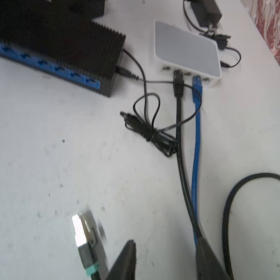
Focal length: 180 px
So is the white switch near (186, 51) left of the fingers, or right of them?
right
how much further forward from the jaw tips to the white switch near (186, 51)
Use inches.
8.4
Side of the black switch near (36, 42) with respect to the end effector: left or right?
left
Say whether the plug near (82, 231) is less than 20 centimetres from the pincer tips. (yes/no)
Yes.
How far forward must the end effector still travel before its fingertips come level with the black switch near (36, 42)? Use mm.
127
